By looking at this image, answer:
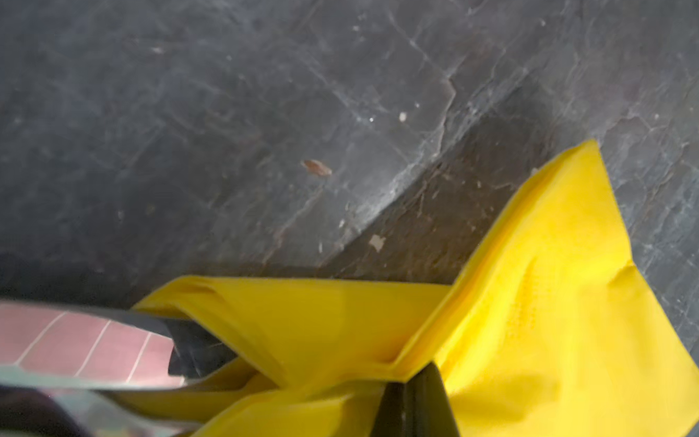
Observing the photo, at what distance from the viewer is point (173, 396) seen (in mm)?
91

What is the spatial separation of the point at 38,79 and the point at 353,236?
0.219ft

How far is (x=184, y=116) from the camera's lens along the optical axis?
7.8 cm

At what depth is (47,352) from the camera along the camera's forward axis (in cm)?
8.2

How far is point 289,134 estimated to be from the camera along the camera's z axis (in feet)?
0.273

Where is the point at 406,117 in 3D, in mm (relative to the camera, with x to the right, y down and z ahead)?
(15, -24, 87)

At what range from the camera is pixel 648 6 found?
3.56 inches

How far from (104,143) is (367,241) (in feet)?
0.193

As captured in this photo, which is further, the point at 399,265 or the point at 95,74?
the point at 399,265

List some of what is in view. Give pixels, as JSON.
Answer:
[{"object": "gathered yellow folds", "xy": [555, 317]}]

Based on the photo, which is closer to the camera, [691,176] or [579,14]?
[579,14]

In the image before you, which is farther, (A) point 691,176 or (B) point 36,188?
(A) point 691,176

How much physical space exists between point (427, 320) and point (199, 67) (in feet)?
0.238

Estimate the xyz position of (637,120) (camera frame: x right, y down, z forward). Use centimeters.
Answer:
(9.8, -3.1, 10.2)

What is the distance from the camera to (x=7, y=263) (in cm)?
8.1

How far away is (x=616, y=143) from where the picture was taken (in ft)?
0.339

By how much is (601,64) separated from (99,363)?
0.480 ft

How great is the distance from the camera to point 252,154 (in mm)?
83
